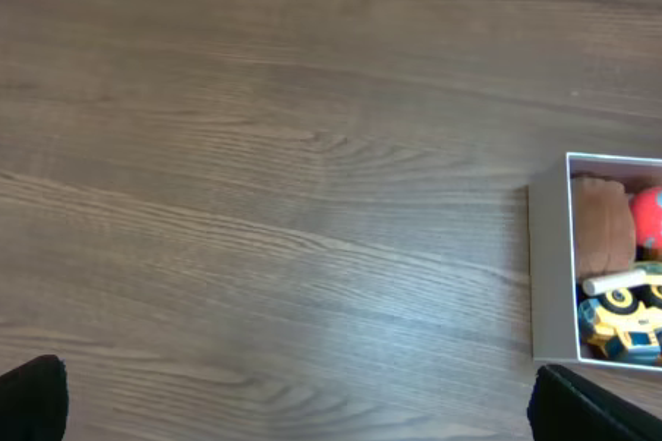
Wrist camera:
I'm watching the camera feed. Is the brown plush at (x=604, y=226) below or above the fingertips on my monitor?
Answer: Above
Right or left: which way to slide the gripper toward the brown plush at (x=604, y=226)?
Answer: Right
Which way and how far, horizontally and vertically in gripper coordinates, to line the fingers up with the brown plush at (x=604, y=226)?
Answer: Right 281 millimeters and down 134 millimeters
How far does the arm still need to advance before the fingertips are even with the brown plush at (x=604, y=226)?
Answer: 320 millimeters
